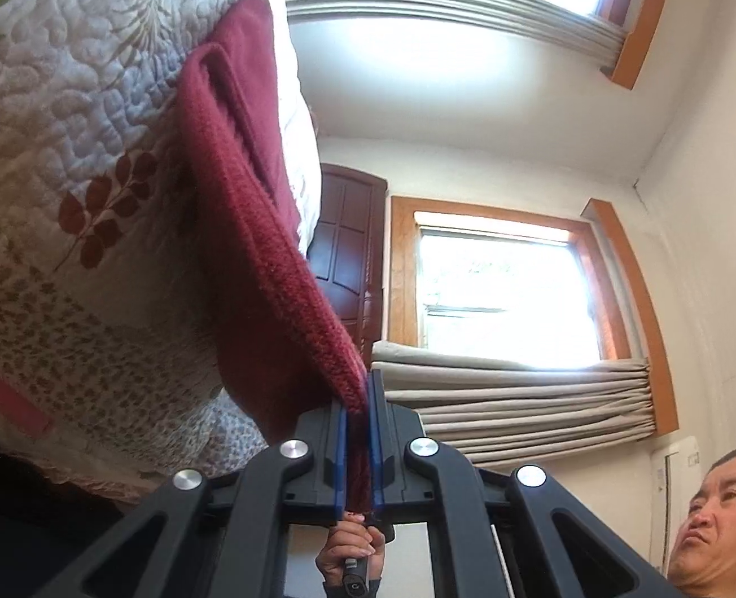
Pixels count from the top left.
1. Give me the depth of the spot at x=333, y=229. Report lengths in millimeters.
Somewhere near 1763 mm.
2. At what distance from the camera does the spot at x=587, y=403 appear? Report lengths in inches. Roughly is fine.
That's 53 in.
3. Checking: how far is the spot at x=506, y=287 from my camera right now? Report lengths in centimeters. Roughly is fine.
I'd estimate 195 cm.
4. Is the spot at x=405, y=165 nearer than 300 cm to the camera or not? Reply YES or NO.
YES.
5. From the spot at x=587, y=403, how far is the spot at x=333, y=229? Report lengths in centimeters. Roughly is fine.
Looks like 154 cm.
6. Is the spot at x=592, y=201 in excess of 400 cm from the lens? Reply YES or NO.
NO.
